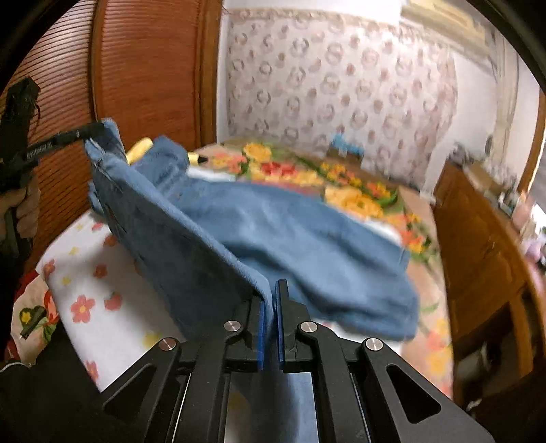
the depth at pixel (251, 361), in meters?
0.063 m
Compute the depth of pixel (104, 369) in camera coordinates. Measure in meters.
0.133 m
Does pixel (125, 289) or pixel (242, 364) sit farther from the camera?
pixel (125, 289)
